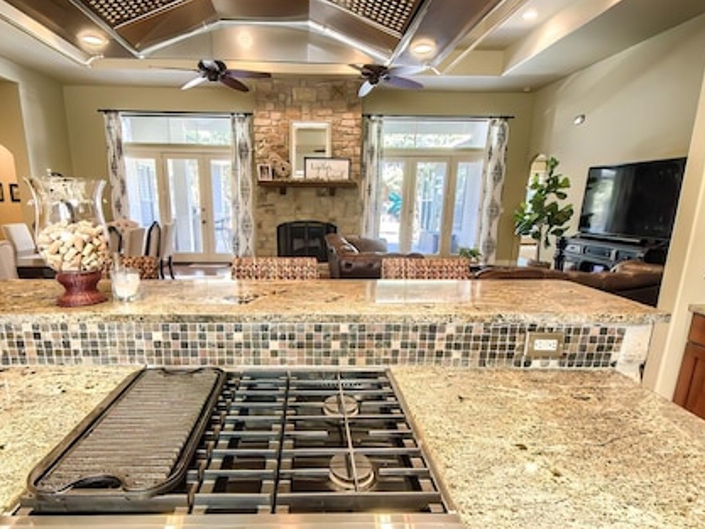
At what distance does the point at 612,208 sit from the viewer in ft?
15.2

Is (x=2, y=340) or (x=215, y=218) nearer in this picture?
(x=2, y=340)

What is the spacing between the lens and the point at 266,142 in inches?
246

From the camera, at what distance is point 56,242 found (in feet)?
3.59

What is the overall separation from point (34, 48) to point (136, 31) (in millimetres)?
5144

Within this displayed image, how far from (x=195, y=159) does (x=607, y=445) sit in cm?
709

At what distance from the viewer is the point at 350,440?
2.62 feet

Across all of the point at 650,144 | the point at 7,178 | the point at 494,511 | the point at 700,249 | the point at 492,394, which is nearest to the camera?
the point at 494,511

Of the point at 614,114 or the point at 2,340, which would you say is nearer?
the point at 2,340

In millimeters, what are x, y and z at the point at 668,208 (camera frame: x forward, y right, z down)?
(3928, 2719, -465)

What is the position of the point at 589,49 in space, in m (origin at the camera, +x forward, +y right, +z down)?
(4.86, 2.49, -2.26)

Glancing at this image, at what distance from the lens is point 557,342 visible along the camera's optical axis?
47.2 inches

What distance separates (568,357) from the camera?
1.21 m

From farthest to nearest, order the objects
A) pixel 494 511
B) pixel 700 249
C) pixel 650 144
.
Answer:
pixel 650 144
pixel 700 249
pixel 494 511

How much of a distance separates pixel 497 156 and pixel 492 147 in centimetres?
15

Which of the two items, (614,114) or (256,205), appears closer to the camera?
(614,114)

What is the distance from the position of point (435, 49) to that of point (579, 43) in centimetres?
441

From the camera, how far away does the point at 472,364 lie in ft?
3.89

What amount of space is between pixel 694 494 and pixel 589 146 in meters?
5.50

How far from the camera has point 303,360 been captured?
3.79 ft

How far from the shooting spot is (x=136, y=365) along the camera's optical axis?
1.10 meters

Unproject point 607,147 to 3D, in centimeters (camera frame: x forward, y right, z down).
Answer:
(506, 283, -128)

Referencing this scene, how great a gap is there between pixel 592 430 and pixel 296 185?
5779 mm
